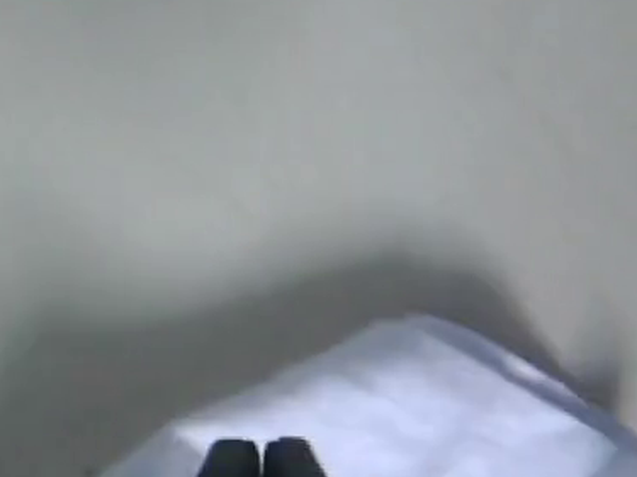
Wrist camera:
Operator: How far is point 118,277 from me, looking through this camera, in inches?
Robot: The camera is separated from point 118,277 by 7.0 in.
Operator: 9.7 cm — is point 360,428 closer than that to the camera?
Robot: No.
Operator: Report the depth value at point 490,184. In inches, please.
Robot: Along the camera's viewing axis, point 490,184 is 7.4 in out.
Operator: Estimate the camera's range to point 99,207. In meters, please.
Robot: Point 99,207 has a depth from the camera of 0.179 m.
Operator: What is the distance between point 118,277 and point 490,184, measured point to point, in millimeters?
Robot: Taking depth into account, point 118,277 and point 490,184 are 83 mm apart.
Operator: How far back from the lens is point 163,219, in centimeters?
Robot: The distance from the camera to point 163,219 is 18.0 cm.
